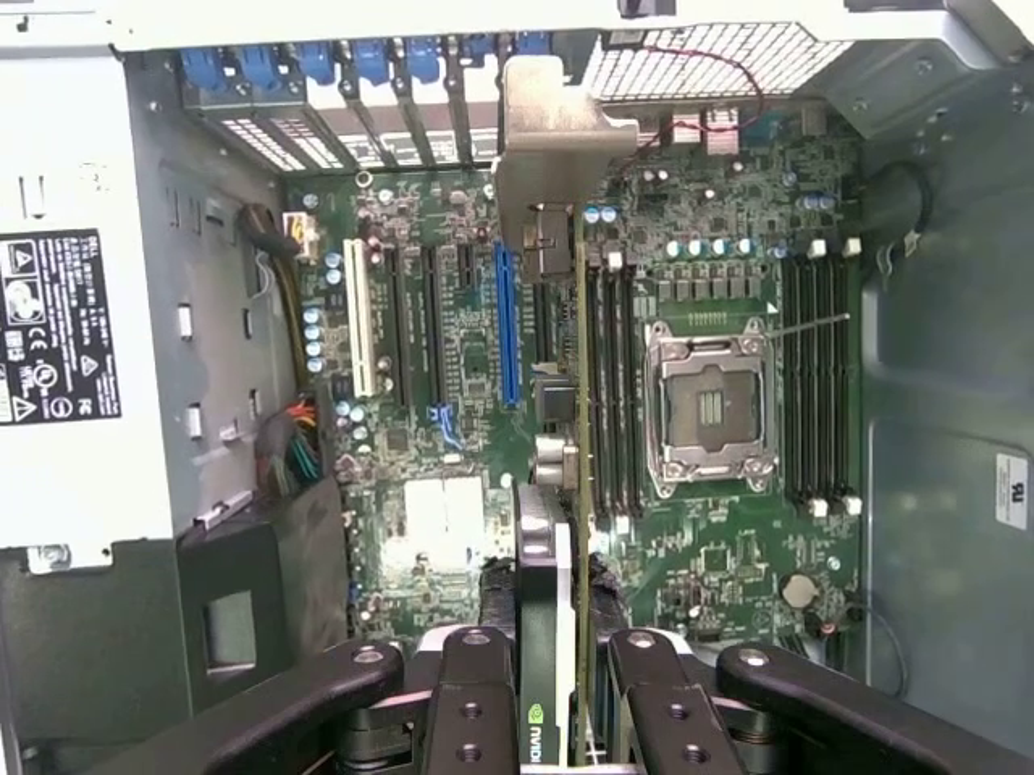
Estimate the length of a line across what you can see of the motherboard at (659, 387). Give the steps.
Real size ≈ 30.6 cm
Opposite edges: (335, 425), (856, 365)
Apparent size = √((856 − 335)² + (425 − 365)²) = 524 px
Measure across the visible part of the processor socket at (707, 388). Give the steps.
Real size ≈ 8.4 cm
Opposite edges: (706, 336), (711, 479)
Apparent size = √((711 − 706)² + (479 − 336)²) = 143 px
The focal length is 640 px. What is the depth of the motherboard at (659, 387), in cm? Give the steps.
Distance = focal length × real size / apparent size = 640 × 30.6 / 524 = 37.4 cm
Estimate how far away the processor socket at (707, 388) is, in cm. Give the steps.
Distance = focal length × real size / apparent size = 640 × 8.4 / 143 = 37.6 cm
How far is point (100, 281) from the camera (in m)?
0.214
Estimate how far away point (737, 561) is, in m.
0.382
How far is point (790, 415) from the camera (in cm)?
37.1
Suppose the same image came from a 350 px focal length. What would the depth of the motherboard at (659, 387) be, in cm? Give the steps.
Distance = focal length × real size / apparent size = 350 × 30.6 / 524 = 20.4 cm
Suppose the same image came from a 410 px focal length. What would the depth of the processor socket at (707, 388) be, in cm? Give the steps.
Distance = focal length × real size / apparent size = 410 × 8.4 / 143 = 24.1 cm
